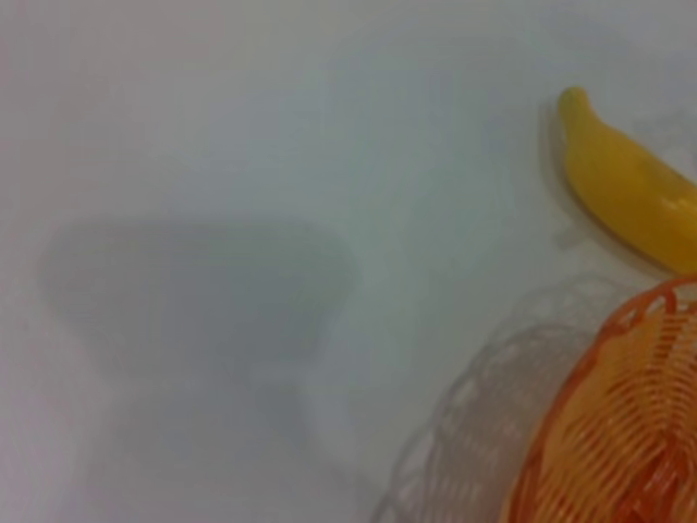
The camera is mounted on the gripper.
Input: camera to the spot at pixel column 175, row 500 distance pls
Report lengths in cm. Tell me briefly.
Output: It's roughly 20.3 cm from the lens.
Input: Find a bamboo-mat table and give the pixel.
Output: This image doesn't seem to have a bamboo-mat table in it.
